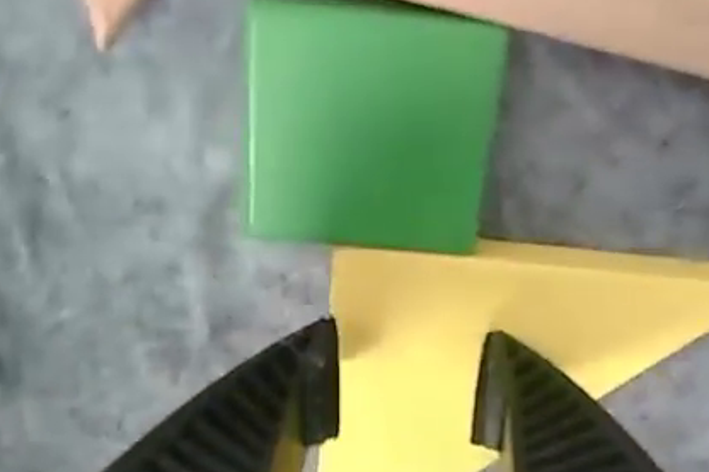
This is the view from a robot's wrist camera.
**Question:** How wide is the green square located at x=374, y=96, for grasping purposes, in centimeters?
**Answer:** 3.4 cm.

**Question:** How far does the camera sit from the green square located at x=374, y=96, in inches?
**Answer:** 4.1 in.

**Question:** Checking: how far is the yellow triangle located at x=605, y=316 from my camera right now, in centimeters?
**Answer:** 12.3 cm.

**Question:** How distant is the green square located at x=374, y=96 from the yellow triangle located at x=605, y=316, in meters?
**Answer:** 0.052 m.

